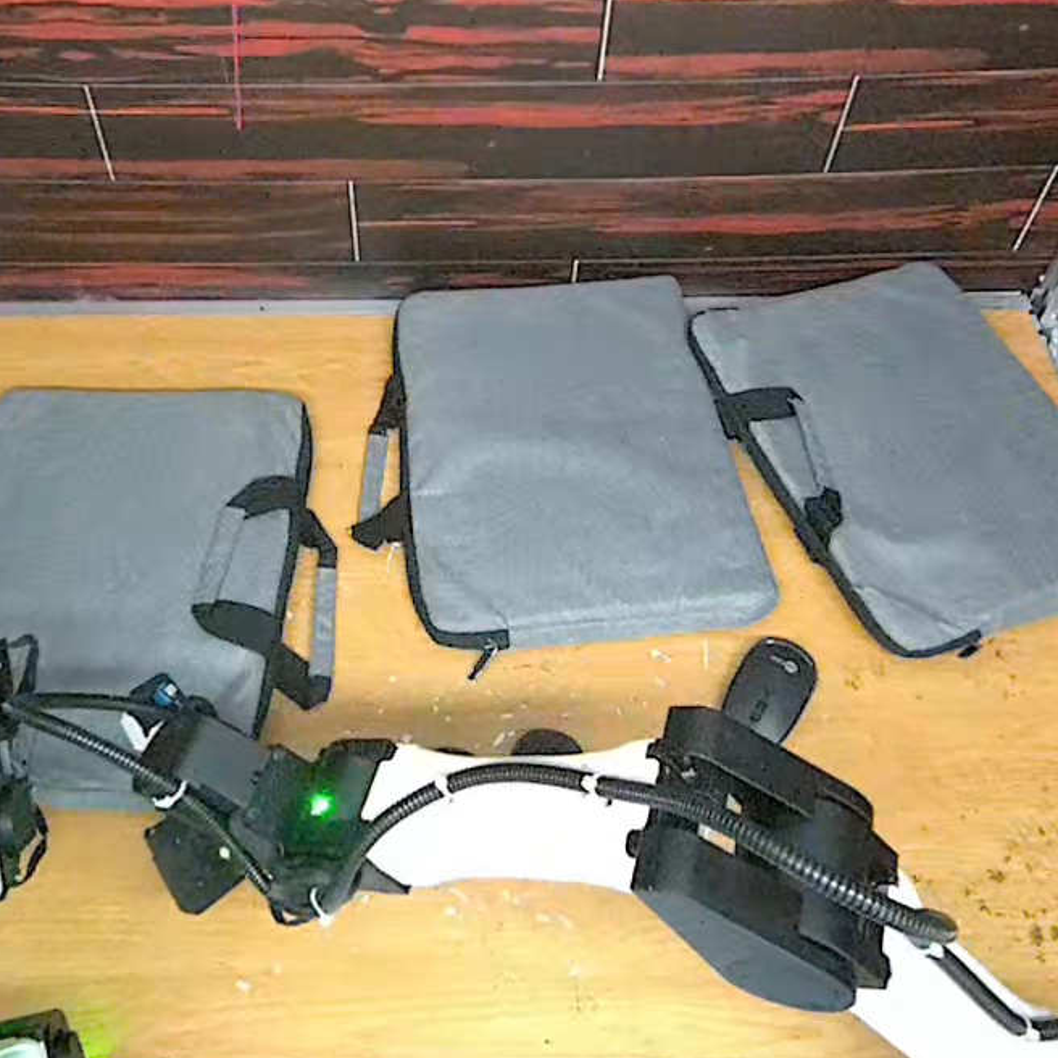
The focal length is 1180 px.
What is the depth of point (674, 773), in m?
0.55
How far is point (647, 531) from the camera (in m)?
1.00
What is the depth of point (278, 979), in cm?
82.1
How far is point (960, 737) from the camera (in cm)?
93.8
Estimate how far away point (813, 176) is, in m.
1.11
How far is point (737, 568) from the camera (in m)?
0.99
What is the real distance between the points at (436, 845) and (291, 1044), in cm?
29.8
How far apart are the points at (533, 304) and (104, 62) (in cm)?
47.4
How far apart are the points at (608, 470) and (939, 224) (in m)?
0.44
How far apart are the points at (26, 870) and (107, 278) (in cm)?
65.1
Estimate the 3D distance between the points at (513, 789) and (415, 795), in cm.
5.3
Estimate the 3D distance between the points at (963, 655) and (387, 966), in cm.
50.8
